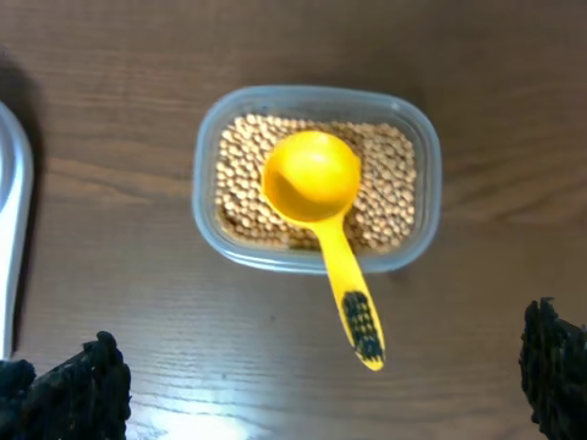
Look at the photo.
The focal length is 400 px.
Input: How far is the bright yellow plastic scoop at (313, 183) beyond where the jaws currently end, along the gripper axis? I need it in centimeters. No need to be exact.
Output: 18 cm
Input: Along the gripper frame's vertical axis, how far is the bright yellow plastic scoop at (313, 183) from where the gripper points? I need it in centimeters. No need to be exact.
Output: down: 2 cm
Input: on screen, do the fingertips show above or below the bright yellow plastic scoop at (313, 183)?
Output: below
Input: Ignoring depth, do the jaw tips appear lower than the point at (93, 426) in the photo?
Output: no
